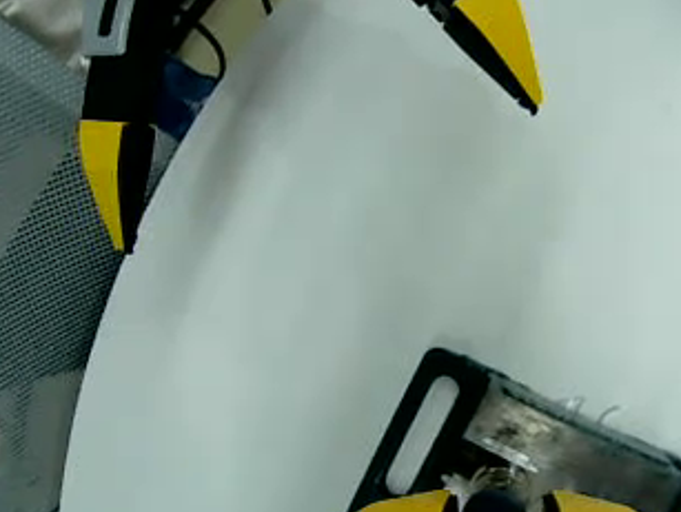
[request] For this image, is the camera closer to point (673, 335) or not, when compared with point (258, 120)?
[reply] Yep
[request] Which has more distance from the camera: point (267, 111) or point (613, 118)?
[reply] Point (267, 111)
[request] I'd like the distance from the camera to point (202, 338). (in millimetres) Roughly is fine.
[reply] 234 millimeters
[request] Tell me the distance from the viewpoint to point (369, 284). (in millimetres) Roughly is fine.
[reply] 210 millimeters
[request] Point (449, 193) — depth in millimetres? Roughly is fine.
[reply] 206 millimeters
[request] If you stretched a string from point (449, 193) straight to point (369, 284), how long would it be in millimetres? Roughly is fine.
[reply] 54 millimeters
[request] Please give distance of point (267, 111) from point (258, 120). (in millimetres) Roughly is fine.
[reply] 7 millimeters
